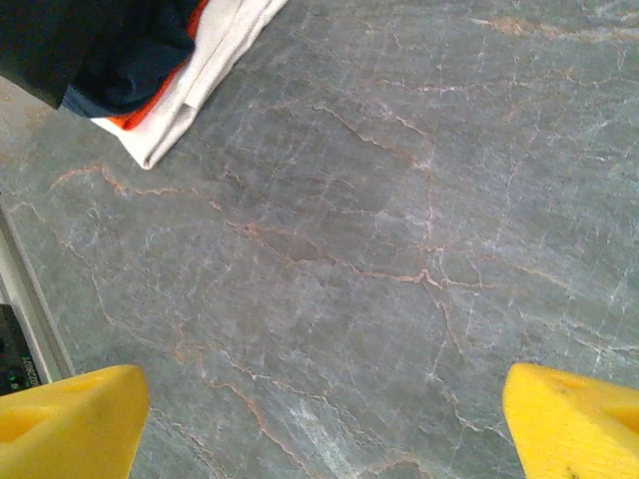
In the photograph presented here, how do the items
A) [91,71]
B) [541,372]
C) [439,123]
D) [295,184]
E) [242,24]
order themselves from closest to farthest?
[541,372] → [439,123] → [295,184] → [91,71] → [242,24]

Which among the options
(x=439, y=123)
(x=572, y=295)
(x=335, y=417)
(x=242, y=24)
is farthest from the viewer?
(x=242, y=24)

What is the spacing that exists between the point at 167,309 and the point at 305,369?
0.12 metres

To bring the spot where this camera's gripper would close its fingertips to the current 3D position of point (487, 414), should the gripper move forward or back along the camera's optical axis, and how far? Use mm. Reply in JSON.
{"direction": "forward", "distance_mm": 92}

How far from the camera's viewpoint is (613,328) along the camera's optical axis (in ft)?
0.57

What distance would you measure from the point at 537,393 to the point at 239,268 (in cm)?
21.7

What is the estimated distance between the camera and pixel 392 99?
0.26 metres

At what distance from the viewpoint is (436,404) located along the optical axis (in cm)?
19.6

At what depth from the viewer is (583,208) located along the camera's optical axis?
0.19 metres

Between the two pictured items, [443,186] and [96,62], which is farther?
[96,62]

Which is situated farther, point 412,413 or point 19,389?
point 19,389

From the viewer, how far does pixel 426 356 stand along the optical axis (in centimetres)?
20.5

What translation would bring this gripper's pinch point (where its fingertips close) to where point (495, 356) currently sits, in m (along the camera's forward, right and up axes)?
(0.098, 0.084, -0.024)

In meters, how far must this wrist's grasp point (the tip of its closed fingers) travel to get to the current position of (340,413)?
0.14

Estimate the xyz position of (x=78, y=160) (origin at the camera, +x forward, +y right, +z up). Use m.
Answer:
(0.392, -0.249, 0.077)

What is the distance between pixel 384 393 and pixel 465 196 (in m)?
0.12

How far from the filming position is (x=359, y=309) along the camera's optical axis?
22.7cm

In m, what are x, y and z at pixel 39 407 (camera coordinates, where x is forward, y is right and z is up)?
(0.070, -0.051, -0.031)

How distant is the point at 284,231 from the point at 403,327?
0.334ft

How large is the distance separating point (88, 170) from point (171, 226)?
142 millimetres

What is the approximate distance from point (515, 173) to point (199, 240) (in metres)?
0.22

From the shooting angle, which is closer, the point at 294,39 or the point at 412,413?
the point at 412,413

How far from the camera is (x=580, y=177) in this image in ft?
0.65

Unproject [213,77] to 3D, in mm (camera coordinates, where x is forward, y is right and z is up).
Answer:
(316, -90, 129)

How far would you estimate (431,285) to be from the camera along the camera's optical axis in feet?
0.70

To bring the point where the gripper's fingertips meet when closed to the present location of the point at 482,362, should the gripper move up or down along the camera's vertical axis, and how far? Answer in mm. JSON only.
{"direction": "down", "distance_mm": 28}

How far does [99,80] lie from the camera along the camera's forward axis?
0.972 feet
